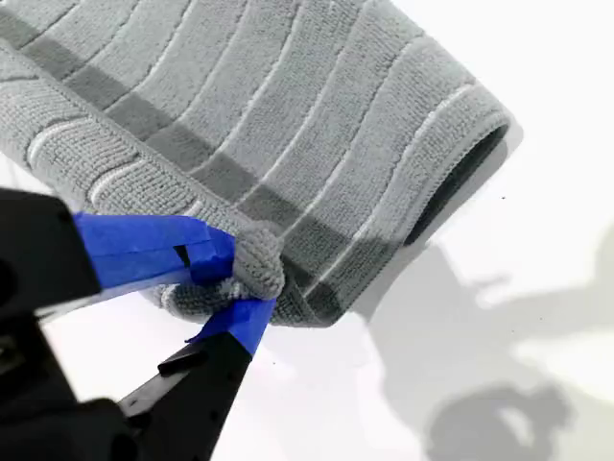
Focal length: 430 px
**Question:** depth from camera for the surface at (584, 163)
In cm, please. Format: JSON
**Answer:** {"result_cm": 15.0}

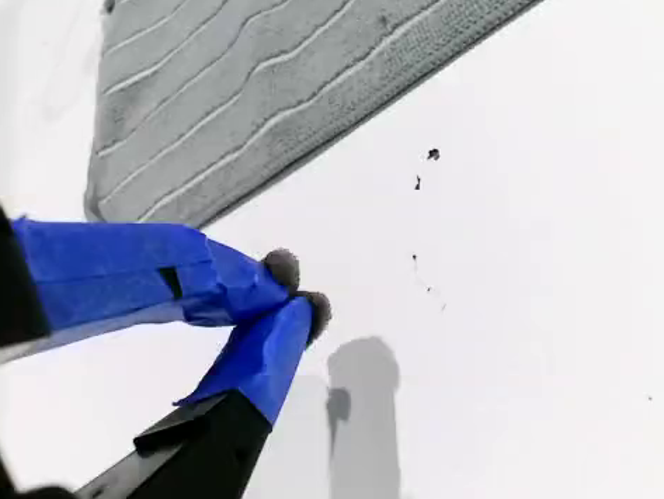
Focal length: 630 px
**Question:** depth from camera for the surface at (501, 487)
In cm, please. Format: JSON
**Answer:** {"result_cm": 12.4}

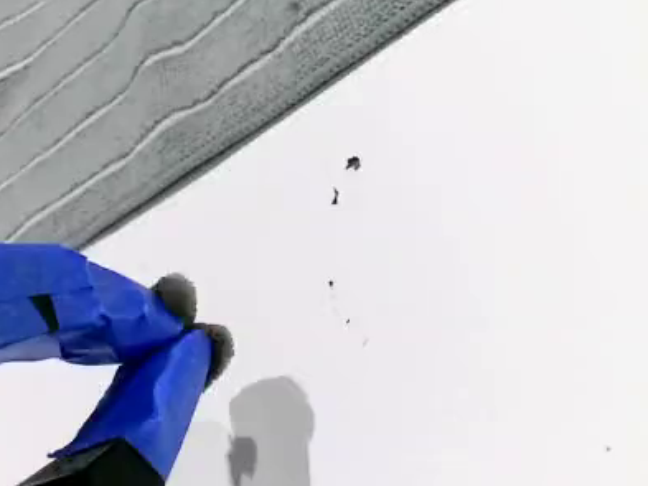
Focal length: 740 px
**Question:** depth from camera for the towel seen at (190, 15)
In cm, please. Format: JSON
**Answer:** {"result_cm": 21.4}

